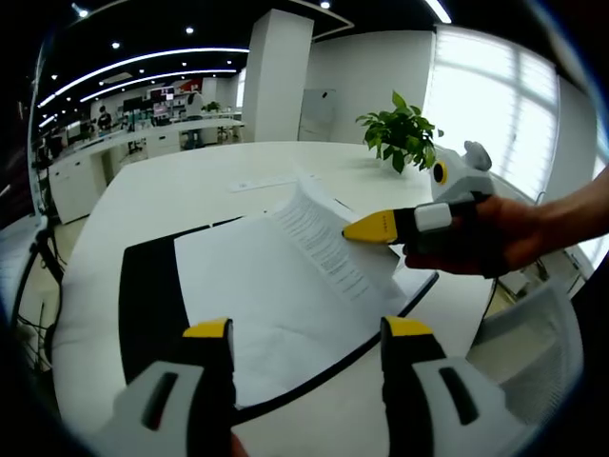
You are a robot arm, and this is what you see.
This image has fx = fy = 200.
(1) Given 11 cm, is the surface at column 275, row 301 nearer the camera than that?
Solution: No
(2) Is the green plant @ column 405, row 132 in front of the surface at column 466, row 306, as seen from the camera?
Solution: No
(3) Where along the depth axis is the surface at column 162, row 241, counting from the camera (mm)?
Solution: 295
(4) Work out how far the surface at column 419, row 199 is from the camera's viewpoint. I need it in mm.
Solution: 624
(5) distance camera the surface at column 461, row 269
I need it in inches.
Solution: 6.2
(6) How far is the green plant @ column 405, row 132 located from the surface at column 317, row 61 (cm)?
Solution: 335.2
